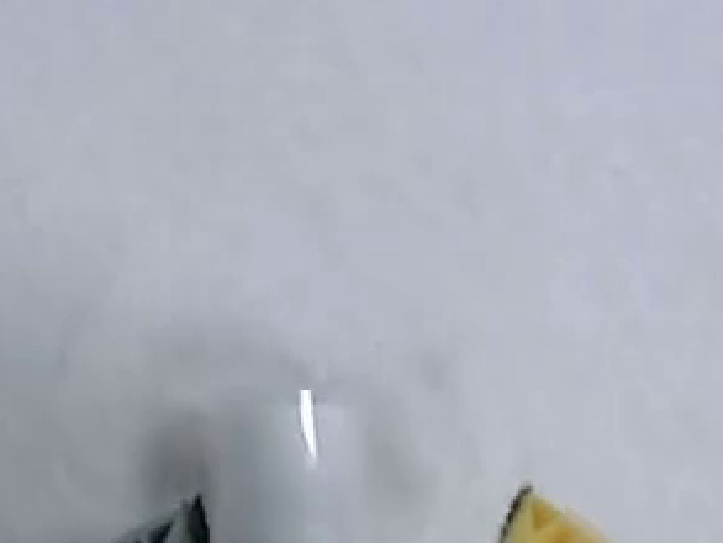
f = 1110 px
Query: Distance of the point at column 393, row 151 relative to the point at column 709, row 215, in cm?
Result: Around 4.7 cm, point to point.
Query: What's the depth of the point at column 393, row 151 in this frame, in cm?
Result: Close to 15.9 cm.
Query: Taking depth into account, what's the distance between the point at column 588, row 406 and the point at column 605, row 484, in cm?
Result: Looks like 1.1 cm.
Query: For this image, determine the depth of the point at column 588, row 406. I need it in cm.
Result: That's 15.8 cm.
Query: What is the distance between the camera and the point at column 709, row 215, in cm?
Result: Roughly 16.5 cm from the viewpoint.
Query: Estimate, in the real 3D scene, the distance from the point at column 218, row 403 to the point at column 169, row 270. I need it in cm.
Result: Around 2.0 cm.
